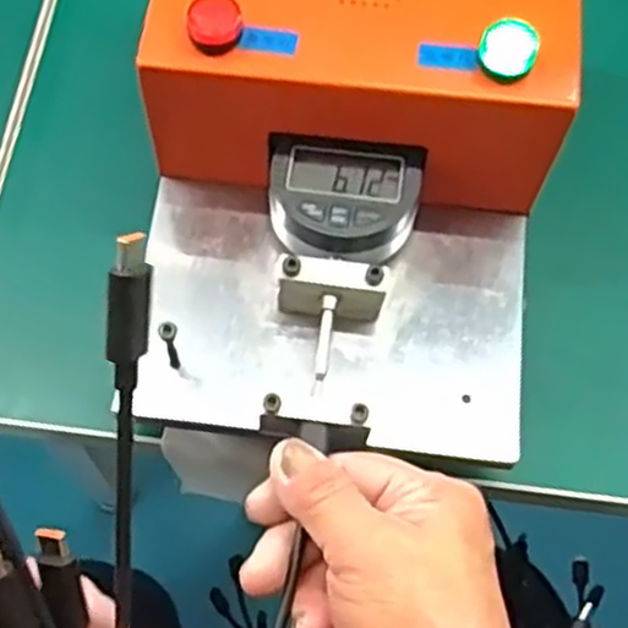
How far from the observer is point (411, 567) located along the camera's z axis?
254 millimetres

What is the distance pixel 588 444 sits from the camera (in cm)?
40.3

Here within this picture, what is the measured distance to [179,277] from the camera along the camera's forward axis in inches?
13.56

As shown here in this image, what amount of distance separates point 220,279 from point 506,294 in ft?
0.363

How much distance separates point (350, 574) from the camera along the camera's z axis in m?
0.257

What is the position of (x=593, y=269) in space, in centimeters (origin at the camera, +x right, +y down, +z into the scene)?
(13.2, -2.0, 42.9)

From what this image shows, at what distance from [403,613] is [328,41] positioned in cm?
19.3

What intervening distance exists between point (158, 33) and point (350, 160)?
0.270 feet

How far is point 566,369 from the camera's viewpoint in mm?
422

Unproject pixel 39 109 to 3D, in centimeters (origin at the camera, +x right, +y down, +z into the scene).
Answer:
(-12.5, -9.2, 40.5)

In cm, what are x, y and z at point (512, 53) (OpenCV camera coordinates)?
(6.6, -8.6, 30.7)

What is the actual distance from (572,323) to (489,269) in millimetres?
95

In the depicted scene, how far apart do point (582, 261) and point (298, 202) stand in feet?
0.561

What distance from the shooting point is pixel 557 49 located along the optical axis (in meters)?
0.316

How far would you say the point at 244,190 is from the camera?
1.198 ft

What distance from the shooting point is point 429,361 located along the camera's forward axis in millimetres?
335

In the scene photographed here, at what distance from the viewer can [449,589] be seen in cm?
25.2

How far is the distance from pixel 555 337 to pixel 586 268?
0.117 ft
